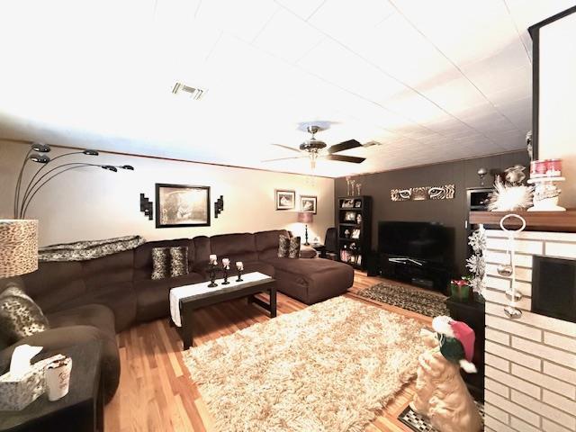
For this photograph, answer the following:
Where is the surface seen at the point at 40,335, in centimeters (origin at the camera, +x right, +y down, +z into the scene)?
(-162, 78, 145)

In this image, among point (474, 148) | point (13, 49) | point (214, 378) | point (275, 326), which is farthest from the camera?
point (474, 148)

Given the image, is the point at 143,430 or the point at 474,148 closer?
the point at 143,430

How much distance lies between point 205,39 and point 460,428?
8.57ft

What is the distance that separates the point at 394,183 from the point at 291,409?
4.55 m

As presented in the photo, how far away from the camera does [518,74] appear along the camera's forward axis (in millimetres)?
1497

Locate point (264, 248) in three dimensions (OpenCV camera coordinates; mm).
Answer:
(-487, 670, 4523)

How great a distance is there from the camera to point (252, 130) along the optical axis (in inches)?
99.7

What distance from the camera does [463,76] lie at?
1.53m

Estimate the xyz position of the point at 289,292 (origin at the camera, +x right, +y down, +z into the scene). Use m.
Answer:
(0.02, 1.22, 3.57)

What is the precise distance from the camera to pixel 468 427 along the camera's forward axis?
50.2 inches

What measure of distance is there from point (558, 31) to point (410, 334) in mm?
2551

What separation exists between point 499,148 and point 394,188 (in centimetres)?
181

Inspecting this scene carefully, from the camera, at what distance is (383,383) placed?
1.72 meters

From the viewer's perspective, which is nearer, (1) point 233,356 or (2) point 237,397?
(2) point 237,397

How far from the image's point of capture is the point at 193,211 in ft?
13.4

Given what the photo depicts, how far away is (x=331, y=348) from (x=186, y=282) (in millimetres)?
2011

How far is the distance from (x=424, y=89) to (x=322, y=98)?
76 cm

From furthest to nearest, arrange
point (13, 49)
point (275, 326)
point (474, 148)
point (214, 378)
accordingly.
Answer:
point (474, 148) > point (275, 326) > point (214, 378) > point (13, 49)

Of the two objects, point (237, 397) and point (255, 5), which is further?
point (237, 397)

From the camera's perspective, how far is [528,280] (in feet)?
3.59

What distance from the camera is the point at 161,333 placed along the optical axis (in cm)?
253

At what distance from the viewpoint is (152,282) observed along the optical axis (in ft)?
9.73
